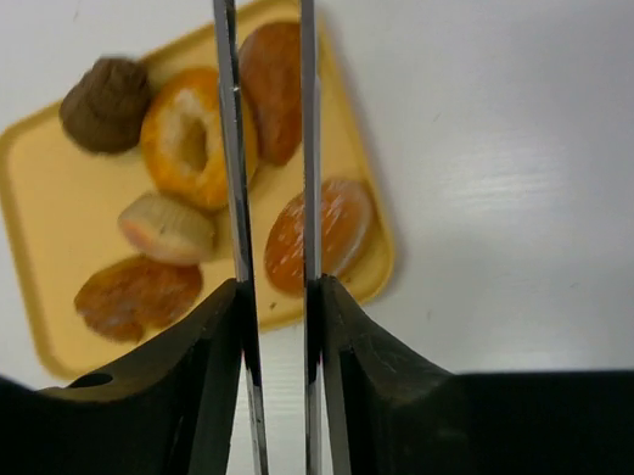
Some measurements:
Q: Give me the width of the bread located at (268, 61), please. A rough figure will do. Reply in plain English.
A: Probably around 4 centimeters.
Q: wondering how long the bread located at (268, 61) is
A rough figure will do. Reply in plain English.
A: 9 centimeters.
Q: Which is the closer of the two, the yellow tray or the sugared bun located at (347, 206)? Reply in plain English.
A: That would be the sugared bun.
